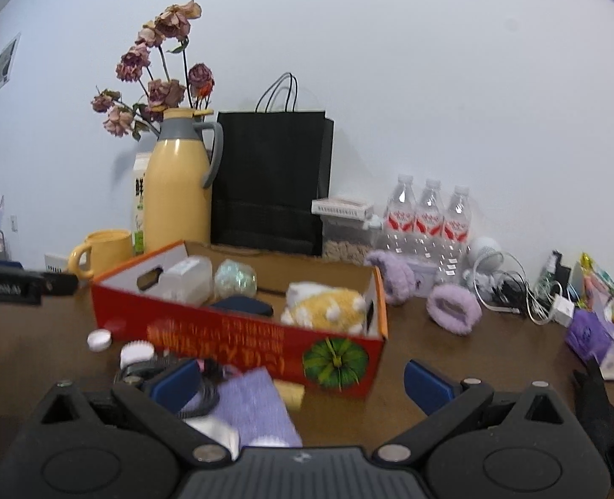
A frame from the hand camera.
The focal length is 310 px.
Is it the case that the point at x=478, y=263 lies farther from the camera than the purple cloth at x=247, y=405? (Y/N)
Y
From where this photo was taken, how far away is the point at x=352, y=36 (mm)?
I'd say 619 mm.
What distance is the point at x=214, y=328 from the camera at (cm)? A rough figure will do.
Around 28 cm.
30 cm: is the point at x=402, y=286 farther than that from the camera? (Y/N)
Y
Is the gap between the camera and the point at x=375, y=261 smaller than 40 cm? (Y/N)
N
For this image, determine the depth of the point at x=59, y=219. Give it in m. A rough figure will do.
It's about 0.98 m away.
